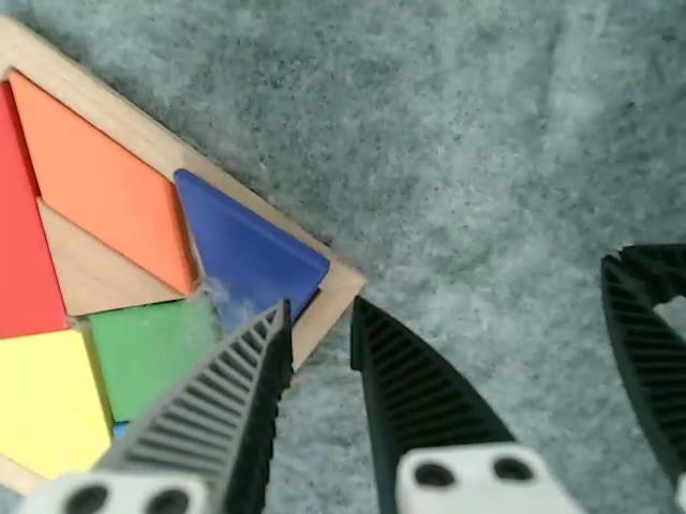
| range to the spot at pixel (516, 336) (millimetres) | 156 |
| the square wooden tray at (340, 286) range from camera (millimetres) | 144 |
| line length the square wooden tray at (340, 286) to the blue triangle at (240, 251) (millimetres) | 31 |
